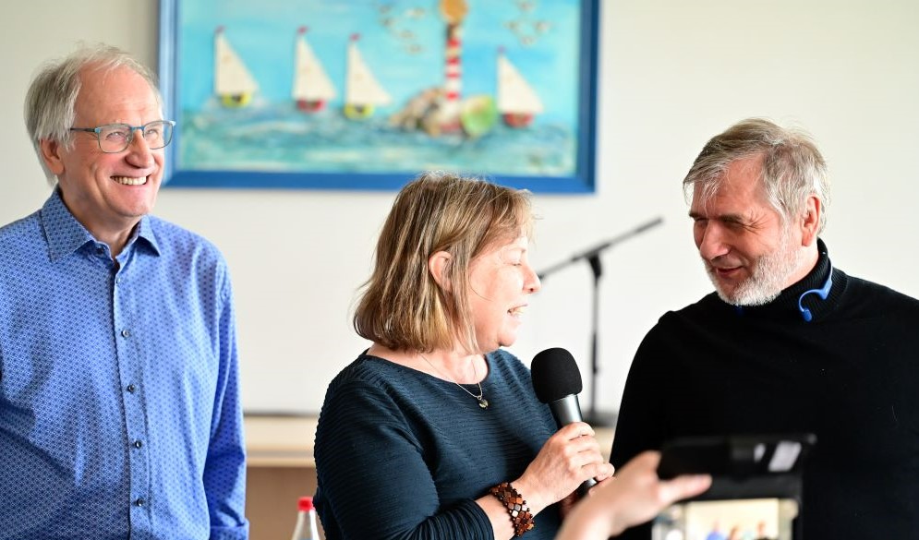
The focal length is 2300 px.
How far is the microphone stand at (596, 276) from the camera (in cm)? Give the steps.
Edge pixels: (660, 216), (603, 424)
Actual span ≈ 35.0 cm
Span in the image = sqrt((660 - 603)^2 + (424 - 216)^2) = 216 px
Distance from the camera = focal length * actual span / span in the image = 2300 * 35.0 / 216 = 372.7 cm
